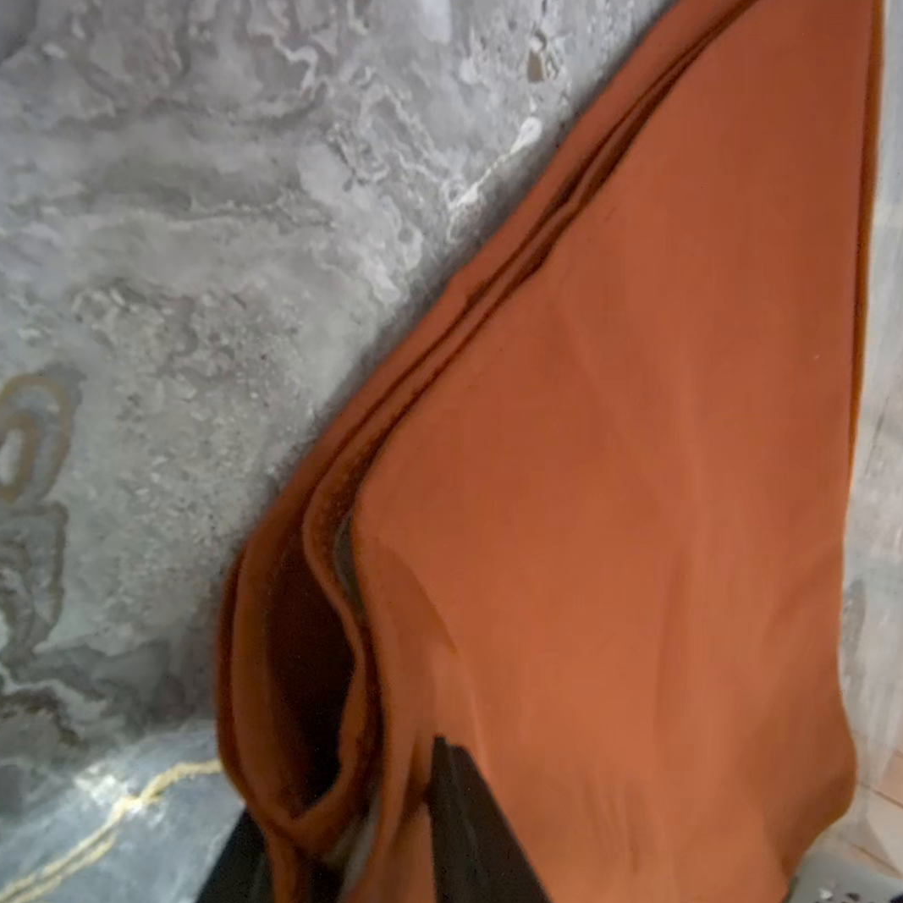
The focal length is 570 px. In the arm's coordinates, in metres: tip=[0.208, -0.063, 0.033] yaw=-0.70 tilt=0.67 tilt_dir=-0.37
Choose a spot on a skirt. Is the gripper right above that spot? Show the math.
Skirt: at (624, 459)
Spot straight below the gripper: (369, 771)
Offset right in the picture: about 0.094 m
Offset up in the picture: about 0.032 m
Picture right, in the arm's axes = (cos(yaw), sin(yaw)) = (cos(-0.70), sin(-0.70)) = (0.765, -0.644)
Picture up, in the arm's axes = (-sin(yaw), cos(yaw)) = (0.644, 0.765)
Move = offset right * picture right + offset up * picture up = 0.094 * (0.765, -0.644) + 0.032 * (0.644, 0.765) = (0.093, -0.036) m
New position = tip + move = (0.208, -0.063) + (0.093, -0.036) = (0.301, -0.099) m
Distance to move = sqrt(0.093^2 + (-0.036)^2) = 0.100 m
Lined up (within 0.02 m)? 0.100 >= 0.02, so no
